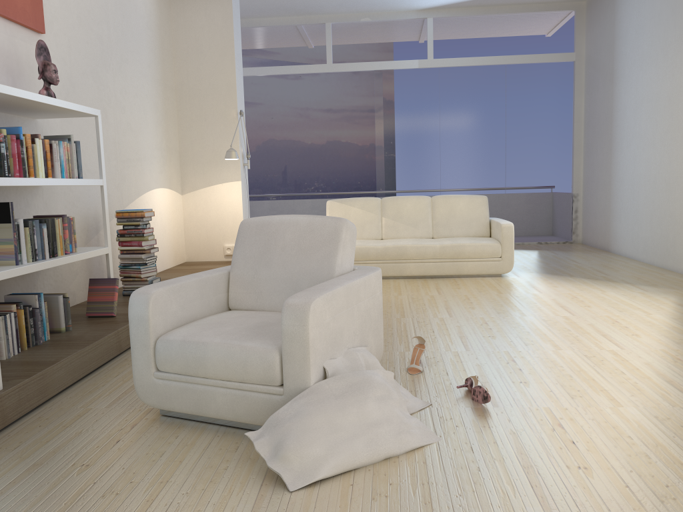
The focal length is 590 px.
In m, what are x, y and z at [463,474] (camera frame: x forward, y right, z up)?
(2.04, 0.42, -0.75)

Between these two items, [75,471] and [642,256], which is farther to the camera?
[642,256]

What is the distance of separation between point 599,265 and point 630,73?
2.41 m

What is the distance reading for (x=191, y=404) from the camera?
2.54 m

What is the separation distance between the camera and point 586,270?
646 centimetres

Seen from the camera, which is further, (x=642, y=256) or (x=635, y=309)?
(x=642, y=256)

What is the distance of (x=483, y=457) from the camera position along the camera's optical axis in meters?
2.16

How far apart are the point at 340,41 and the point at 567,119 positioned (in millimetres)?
4047

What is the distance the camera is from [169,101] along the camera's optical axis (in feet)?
21.5

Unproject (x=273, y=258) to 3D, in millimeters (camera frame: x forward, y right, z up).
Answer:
(2977, -341, -12)

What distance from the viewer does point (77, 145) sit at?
3796mm

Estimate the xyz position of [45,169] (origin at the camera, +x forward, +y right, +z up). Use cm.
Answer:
(348, -174, 51)

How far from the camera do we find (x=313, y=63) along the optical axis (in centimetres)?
1516

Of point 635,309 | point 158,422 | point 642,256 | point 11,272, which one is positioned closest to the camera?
point 158,422

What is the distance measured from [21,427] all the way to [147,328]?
690 millimetres

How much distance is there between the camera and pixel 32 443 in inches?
94.5

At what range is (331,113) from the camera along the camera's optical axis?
594 inches

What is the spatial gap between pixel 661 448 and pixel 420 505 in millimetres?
997

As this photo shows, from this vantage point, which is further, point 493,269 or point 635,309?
point 493,269

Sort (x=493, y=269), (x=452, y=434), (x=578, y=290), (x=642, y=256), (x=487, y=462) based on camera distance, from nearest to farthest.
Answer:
(x=487, y=462) → (x=452, y=434) → (x=578, y=290) → (x=493, y=269) → (x=642, y=256)

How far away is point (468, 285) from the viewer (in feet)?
18.8

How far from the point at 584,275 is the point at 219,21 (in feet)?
15.9

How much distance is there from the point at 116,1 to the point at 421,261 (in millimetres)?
3808
